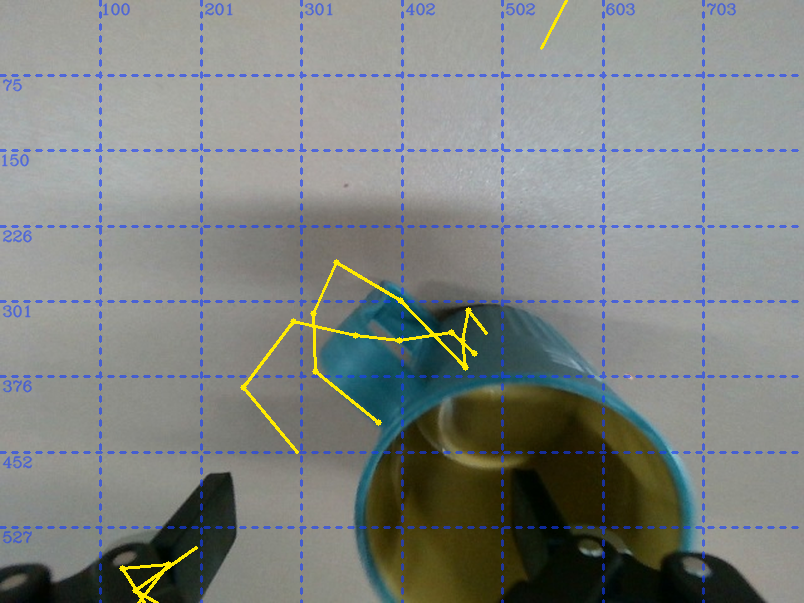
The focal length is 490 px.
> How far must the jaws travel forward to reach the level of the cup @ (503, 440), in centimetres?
4.4 centimeters
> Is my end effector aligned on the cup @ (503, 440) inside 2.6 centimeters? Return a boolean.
False
